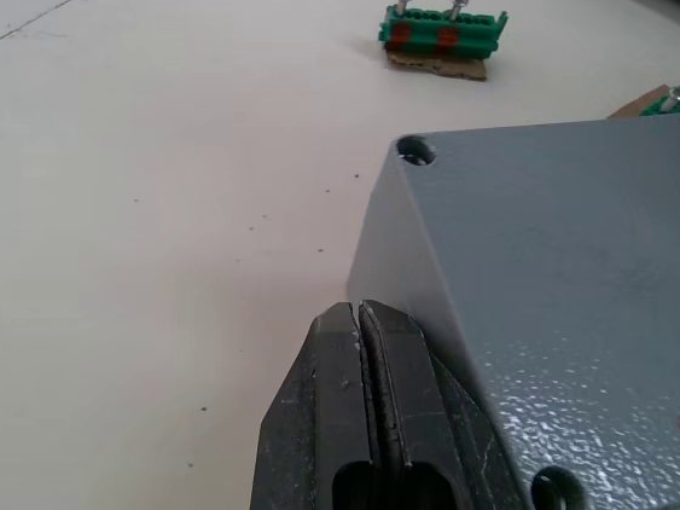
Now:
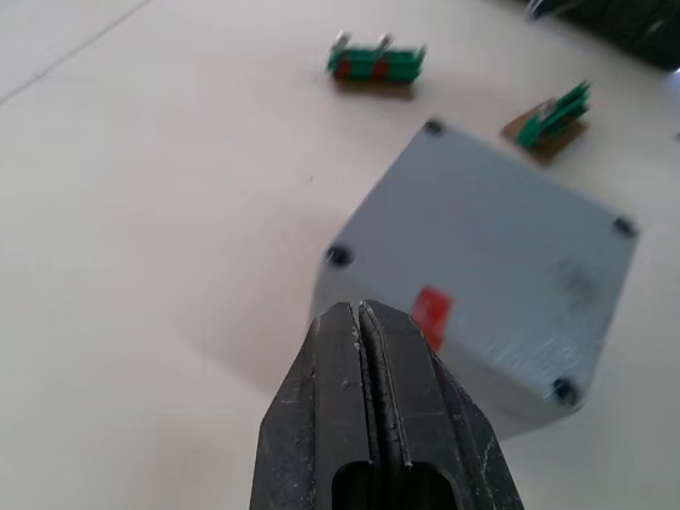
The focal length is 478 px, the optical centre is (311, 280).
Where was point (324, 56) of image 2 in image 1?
[379, 19]
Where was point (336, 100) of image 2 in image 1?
[389, 76]
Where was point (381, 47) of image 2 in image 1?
[451, 9]
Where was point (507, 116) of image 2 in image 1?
[612, 104]
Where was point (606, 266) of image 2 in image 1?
out of view
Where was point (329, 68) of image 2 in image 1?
[382, 34]
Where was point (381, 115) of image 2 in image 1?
[447, 96]
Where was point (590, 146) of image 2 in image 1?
out of view
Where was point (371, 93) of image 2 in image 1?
[435, 69]
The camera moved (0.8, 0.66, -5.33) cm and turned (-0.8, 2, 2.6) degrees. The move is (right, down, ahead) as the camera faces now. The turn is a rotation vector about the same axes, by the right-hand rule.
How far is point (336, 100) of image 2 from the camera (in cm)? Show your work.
Same point in image 1: (389, 76)
Lens distortion: small
Without the rotation = (389, 76) rotated by (0.8, -2, -2.6) degrees = (363, 66)
Shift in y = 66 - 100 = -34 px
Pixels from centre = 66 - 280 = -214 px
Depth = (focal length · move down - pixels from centre · move ahead) / shift = (478 · 0.66 - (-214) · (-5.33)) / (-34) = (315.48 - 1140.62) / (-34) = -825.14 / (-34) = 24.3 cm
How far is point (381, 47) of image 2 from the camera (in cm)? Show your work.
Same point in image 1: (451, 9)
Lens distortion: small
Without the rotation = (451, 9) rotated by (0.8, -2, -2.6) degrees = (422, -3)
Shift in y = -3 - 47 = -50 px
Pixels from centre = -3 - 280 = -283 px
Depth = (focal length · move down - pixels from centre · move ahead) / shift = (478 · 0.66 - (-283) · (-5.33)) / (-50) = (315.48 - 1508.39) / (-50) = -1192.91 / (-50) = 23.9 cm
